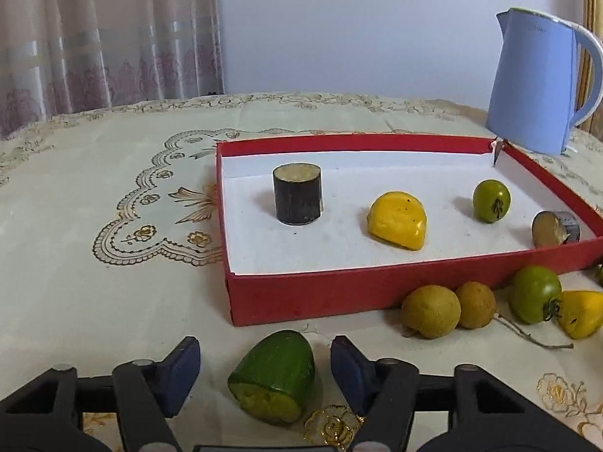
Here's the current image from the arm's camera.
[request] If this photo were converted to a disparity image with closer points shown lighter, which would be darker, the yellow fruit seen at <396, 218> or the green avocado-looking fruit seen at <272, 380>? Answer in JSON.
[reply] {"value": "the yellow fruit"}
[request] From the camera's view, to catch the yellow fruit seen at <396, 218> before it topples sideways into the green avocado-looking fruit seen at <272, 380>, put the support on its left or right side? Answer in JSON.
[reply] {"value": "left"}
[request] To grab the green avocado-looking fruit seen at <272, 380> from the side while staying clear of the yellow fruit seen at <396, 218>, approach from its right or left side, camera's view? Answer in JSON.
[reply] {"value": "left"}
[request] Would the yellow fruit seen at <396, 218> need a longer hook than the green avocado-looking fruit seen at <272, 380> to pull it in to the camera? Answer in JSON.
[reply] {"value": "yes"}
